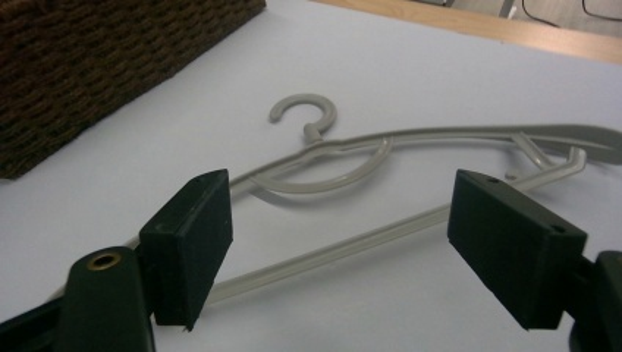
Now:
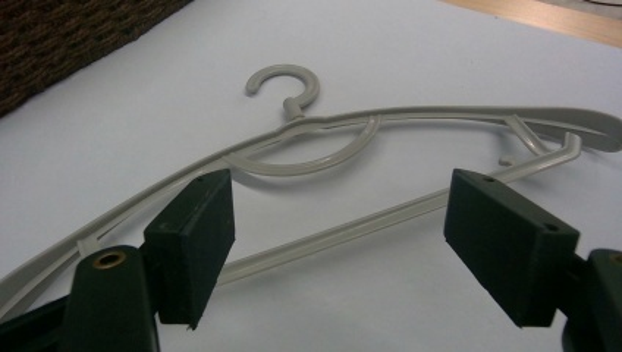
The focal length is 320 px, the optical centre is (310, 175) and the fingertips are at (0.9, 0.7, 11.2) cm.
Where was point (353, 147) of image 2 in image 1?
[368, 166]
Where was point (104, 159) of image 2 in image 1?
[145, 182]
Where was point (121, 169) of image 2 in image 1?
[159, 191]
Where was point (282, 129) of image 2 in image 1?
[303, 152]
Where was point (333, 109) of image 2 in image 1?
[350, 132]
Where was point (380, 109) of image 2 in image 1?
[392, 131]
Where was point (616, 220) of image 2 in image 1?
out of view
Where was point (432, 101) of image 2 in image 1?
[442, 123]
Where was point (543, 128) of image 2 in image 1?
[549, 144]
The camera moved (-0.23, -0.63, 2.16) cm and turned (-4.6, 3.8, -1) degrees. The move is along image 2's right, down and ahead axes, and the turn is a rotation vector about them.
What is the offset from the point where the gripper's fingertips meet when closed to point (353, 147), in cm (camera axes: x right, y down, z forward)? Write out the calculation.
In image 1: (368, 166)
Lens distortion: small
With the camera's turn undone = (368, 166) rotated by (4.6, -3.8, 1) degrees = (347, 141)
Parallax in x = 347 - 353 = -6 px, too small to triangulate
Depth ~ 24.1 cm
Right of the camera = (x - centre x) * depth / focal length = (353 - 310) * 24.1 / 320 = 3.2 cm
Down from the camera = (y - centre y) * depth / focal length = (147 - 175) * 24.1 / 320 = -2.1 cm
From the fingertips = (right, down, depth) - fingertips = (3.2, -2.1, 24.1) - (0.9, 0.7, 11.2) = (2.3, -2.8, 12.9) cm
Between the fingers? no
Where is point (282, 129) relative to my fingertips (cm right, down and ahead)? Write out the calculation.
In image 1: (303, 152)
Lens distortion: small
With the camera's turn undone = (303, 152) rotated by (4.6, -3.8, 1) degrees = (282, 126)
Parallax in y = 126 - 129 = -3 px, too small to triangulate
Depth ~ 24.7 cm
Right of the camera = (x - centre x) * depth / focal length = (282 - 310) * 24.7 / 320 = -2.2 cm
Down from the camera = (y - centre y) * depth / focal length = (129 - 175) * 24.7 / 320 = -3.6 cm
From the fingertips = (right, down, depth) - fingertips = (-2.2, -3.6, 24.7) - (0.9, 0.7, 11.2) = (-3.1, -4.3, 13.5) cm
Between the fingers? no
